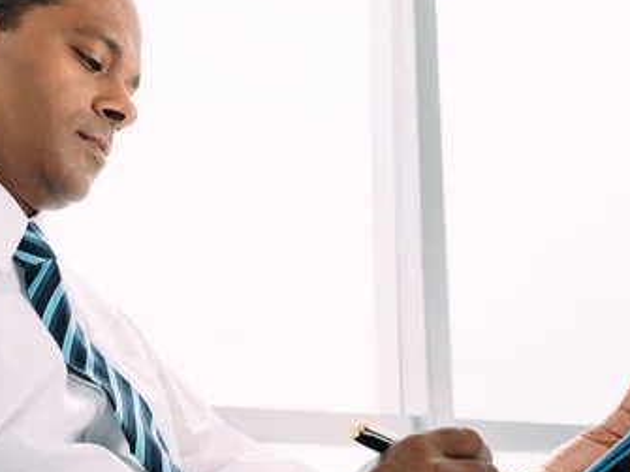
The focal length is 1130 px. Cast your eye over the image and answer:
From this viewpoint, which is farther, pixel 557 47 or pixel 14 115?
pixel 557 47

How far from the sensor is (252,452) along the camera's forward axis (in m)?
1.42

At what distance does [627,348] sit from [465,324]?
1.31 feet

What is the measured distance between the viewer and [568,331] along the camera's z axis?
257cm

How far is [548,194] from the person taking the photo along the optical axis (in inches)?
105

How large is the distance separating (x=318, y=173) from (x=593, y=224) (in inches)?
26.1

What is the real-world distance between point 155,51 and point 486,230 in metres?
0.84

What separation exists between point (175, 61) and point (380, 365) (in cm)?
80

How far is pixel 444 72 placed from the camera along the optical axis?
266cm

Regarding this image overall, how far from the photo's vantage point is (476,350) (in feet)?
8.12

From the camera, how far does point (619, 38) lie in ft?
9.36

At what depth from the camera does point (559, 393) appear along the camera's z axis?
2.49 metres

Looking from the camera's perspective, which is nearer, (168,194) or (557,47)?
(168,194)

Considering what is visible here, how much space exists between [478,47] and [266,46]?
522mm

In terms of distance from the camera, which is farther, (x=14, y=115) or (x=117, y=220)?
(x=117, y=220)

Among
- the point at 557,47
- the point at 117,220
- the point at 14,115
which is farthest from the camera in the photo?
the point at 557,47

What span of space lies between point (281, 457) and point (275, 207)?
110 cm

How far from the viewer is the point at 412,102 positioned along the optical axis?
8.38ft

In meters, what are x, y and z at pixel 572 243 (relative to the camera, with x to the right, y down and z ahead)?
(0.59, 0.02, 2.64)

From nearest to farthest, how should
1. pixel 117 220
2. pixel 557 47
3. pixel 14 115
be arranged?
pixel 14 115 → pixel 117 220 → pixel 557 47

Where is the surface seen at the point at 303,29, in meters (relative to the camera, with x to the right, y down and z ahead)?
(-0.03, -0.48, 2.62)

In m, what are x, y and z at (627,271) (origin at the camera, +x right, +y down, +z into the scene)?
(0.71, 0.08, 2.66)

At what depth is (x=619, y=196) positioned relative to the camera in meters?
2.71
